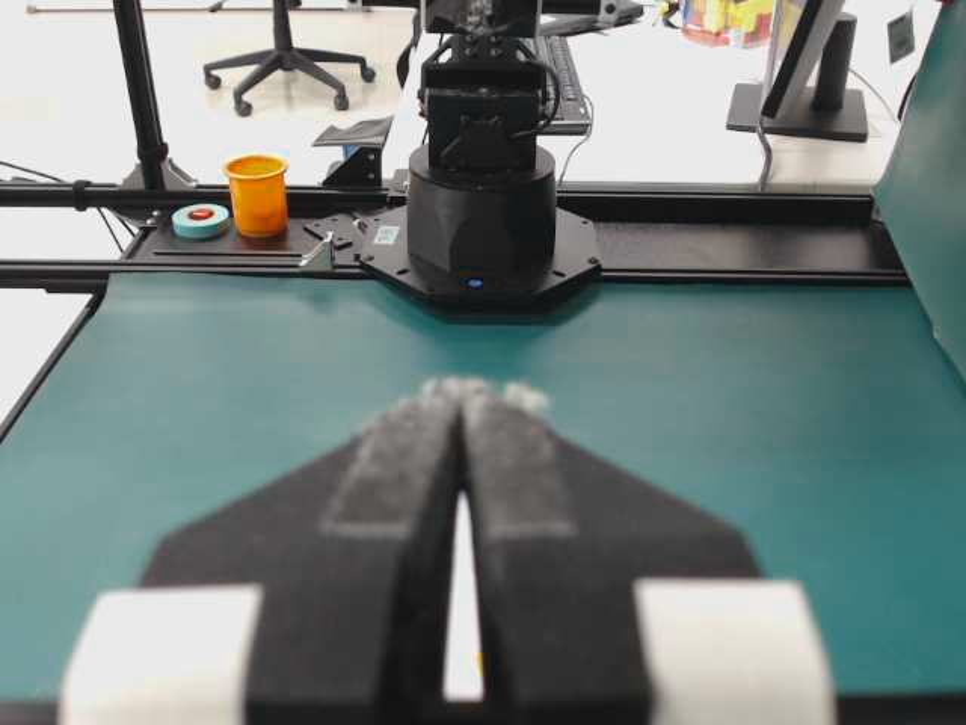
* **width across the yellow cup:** 0.049 m.
